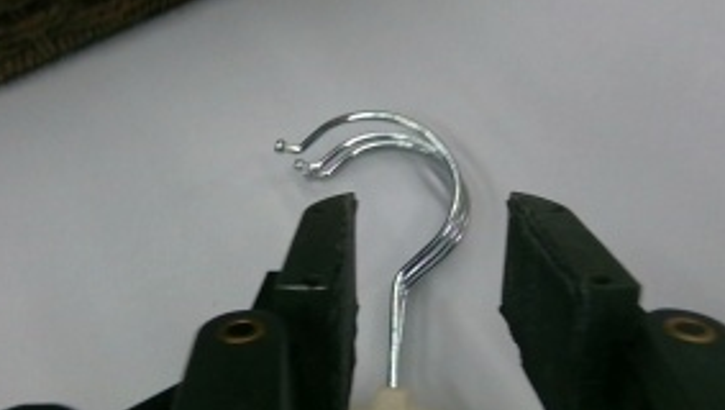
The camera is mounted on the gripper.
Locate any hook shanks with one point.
(426, 252)
